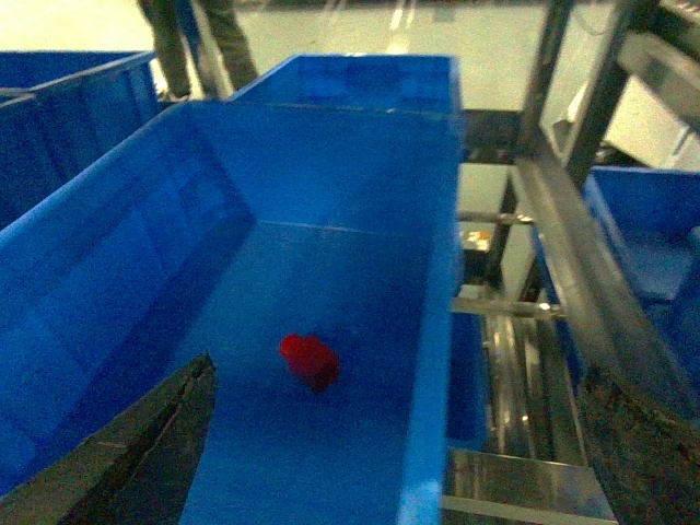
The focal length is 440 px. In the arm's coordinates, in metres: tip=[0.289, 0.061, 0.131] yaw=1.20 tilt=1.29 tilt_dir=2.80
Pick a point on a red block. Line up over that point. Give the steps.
Red block: at (308, 359)
Where the gripper would land: (402, 509)
Offset right in the picture ~ -0.077 m
Offset up in the picture ~ 0.162 m
Picture right, in the arm's axes = (cos(yaw), sin(yaw)) = (cos(1.20), sin(1.20)) = (0.362, 0.932)
Picture up, in the arm's axes = (-sin(yaw), cos(yaw)) = (-0.932, 0.362)
Move = offset right * picture right + offset up * picture up = -0.077 * (0.362, 0.932) + 0.162 * (-0.932, 0.362) = (-0.179, -0.013) m
Goal = tip + move = (0.289, 0.061) + (-0.179, -0.013) = (0.110, 0.048) m
Distance to move = sqrt((-0.179)**2 + (-0.013)**2) = 0.179 m
Lined up before moving (within 0.02 m)? 0.179 >= 0.02, so no
